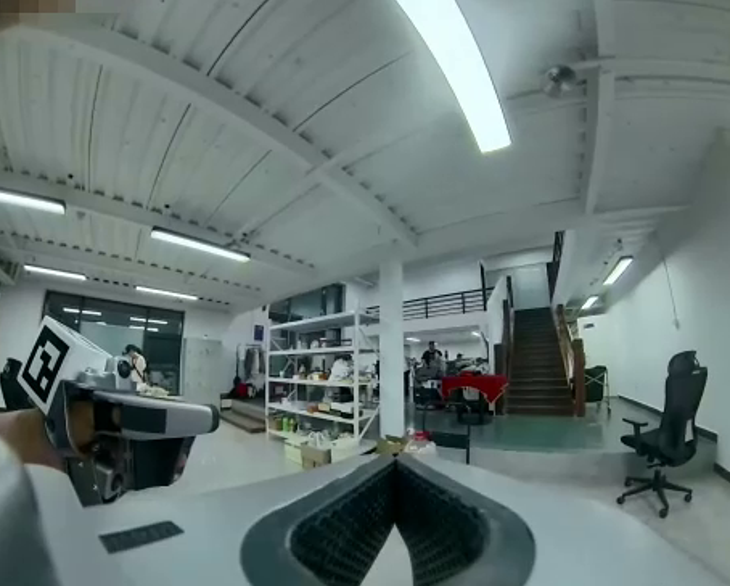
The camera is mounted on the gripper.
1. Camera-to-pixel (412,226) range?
It's about 2.96 metres away.
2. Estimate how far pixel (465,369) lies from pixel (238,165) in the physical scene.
Somewhere around 3.87 metres.
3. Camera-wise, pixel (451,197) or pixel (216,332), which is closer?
Going with pixel (451,197).
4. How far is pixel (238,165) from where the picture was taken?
I'd estimate 2.02 metres.
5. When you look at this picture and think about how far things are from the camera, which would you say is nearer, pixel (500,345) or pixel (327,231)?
It's pixel (327,231).
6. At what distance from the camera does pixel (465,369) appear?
Roughly 3.48 metres from the viewpoint.
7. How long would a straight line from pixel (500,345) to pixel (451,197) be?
Straight line: 2.89 metres.
